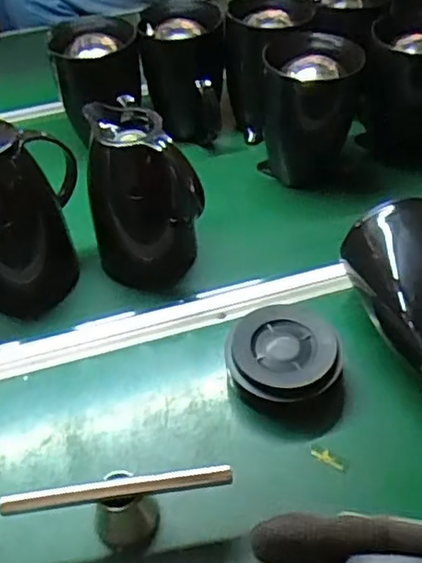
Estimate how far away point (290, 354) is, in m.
0.65
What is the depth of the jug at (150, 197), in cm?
76.0
